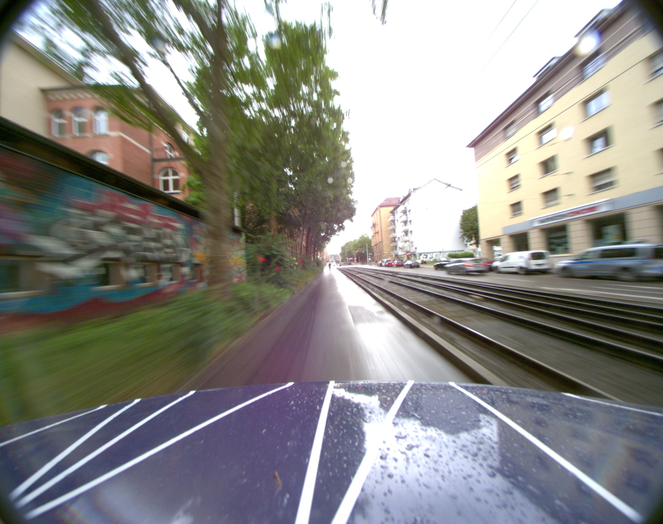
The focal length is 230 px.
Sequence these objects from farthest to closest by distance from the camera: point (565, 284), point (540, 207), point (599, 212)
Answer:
point (540, 207)
point (599, 212)
point (565, 284)

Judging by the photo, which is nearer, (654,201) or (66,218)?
(66,218)

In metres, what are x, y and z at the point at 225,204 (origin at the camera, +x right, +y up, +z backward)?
(-2.41, 1.35, -5.24)

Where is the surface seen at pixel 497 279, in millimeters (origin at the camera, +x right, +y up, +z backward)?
(10252, -950, -14527)

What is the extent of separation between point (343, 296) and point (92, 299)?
8197 millimetres

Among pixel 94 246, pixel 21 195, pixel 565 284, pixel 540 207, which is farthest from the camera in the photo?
pixel 540 207

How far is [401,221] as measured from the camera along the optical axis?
6590cm

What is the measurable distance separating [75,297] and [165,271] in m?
3.12

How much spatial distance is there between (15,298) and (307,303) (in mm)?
7636

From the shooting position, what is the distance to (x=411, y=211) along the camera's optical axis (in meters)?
57.7

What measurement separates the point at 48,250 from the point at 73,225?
2.88ft

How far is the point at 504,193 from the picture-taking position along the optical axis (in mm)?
25426

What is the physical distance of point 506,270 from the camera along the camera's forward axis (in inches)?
755

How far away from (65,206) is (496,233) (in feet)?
110

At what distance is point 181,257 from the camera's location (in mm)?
10176

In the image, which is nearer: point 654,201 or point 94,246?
point 94,246

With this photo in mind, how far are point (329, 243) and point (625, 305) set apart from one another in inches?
2172

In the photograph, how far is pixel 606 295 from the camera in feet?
26.6

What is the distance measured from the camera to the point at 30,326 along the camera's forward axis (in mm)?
5063

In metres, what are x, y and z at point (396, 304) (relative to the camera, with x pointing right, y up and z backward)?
(2.38, -1.47, -8.66)

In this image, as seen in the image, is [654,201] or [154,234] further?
[654,201]

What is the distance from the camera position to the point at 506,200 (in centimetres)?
2518

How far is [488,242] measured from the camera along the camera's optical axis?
94.8ft
